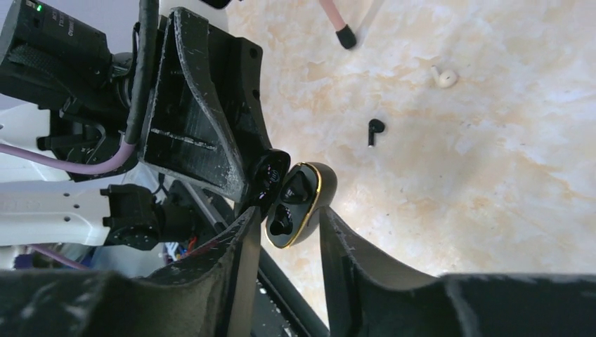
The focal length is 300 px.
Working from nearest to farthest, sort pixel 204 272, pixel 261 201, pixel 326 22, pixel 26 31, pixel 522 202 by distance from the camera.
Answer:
pixel 204 272 < pixel 261 201 < pixel 26 31 < pixel 522 202 < pixel 326 22

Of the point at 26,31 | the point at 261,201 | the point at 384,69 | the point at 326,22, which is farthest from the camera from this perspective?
the point at 326,22

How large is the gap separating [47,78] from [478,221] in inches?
14.38

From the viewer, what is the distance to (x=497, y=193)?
0.868 feet

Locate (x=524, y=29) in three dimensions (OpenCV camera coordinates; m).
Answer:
(0.204, -0.127, 0.270)

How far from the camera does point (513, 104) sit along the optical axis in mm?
267

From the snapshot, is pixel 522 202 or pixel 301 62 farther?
pixel 301 62

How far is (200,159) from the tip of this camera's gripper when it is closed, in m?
0.070

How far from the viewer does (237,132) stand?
0.207 metres

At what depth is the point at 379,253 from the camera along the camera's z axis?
0.089 m

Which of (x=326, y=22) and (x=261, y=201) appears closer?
(x=261, y=201)

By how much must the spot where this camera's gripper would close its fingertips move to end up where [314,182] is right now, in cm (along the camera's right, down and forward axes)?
(1.3, -1.4, 1.1)

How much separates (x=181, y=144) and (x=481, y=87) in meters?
0.271

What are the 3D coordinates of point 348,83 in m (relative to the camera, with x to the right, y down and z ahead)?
(0.063, -0.109, 0.380)

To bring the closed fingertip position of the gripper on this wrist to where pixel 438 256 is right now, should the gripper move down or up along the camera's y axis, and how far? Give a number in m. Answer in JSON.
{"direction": "down", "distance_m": 0.061}

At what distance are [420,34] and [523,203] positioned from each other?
20.2 cm

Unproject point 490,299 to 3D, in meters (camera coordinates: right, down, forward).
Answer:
(0.020, 0.014, 0.032)

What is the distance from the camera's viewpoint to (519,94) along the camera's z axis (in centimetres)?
26.5

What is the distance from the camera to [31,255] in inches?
29.27

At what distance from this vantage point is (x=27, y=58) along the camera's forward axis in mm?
199

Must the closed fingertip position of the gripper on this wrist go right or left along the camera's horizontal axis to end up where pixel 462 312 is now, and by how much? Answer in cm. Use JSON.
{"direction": "right", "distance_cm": 2.1}

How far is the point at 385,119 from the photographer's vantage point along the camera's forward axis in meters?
0.342

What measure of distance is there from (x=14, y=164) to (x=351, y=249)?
1.043ft

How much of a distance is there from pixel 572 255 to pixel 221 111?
27.7cm

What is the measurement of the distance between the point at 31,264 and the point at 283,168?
2.873 feet

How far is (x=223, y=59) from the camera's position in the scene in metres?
0.217

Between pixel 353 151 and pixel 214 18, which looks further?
pixel 353 151
